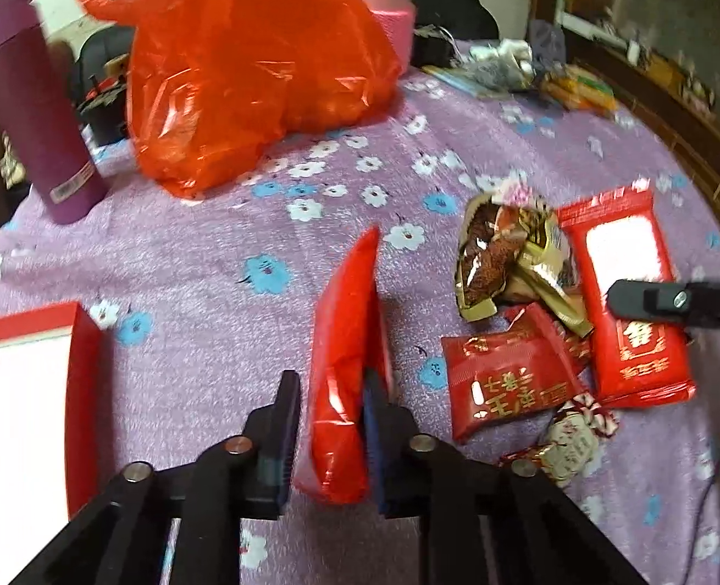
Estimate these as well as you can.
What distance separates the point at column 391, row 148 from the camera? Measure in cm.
The point at column 391, row 148 sits about 26.0 cm away.
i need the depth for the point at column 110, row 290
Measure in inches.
Maybe 6.6 in.
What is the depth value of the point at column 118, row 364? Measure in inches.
Maybe 5.7 in.
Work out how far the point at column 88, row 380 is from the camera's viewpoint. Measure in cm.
12.8 cm, roughly.
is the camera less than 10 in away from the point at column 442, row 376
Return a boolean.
True
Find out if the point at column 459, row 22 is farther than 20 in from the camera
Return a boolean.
True
